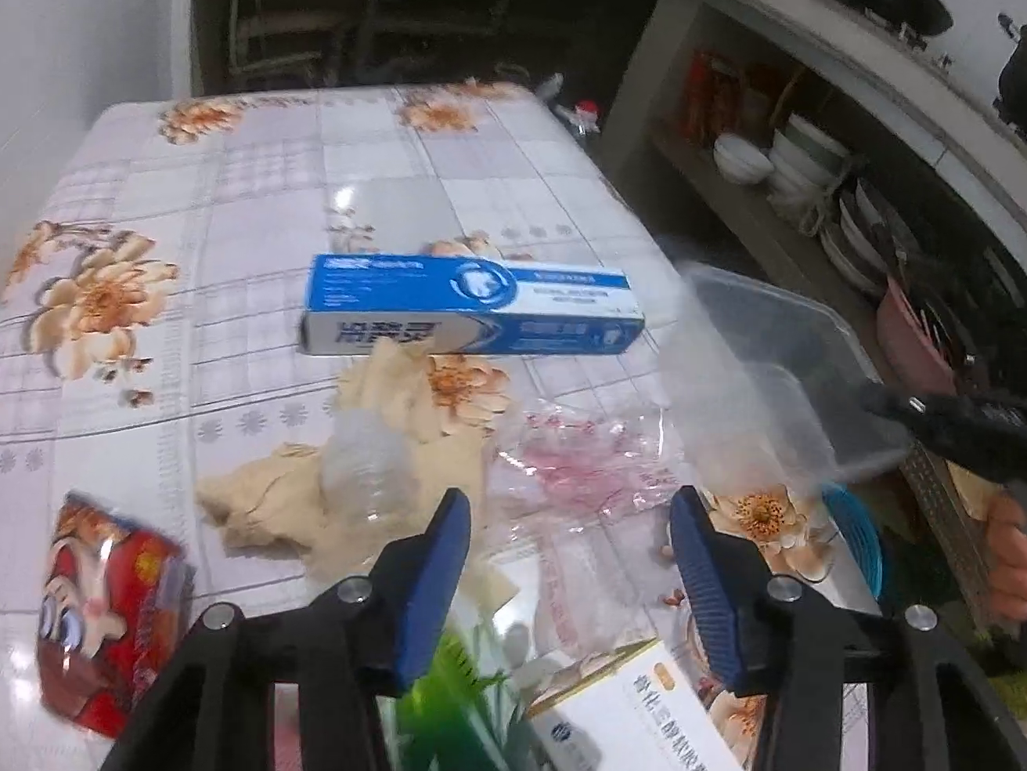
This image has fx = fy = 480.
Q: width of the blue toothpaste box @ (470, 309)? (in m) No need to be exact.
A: 0.06m
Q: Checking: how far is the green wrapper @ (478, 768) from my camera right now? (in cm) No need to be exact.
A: 11cm
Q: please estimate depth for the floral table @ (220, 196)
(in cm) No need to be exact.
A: 28cm
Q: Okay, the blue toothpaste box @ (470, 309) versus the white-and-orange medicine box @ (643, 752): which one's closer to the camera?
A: the white-and-orange medicine box
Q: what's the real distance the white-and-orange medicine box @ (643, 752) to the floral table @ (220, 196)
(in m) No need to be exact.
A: 0.45m
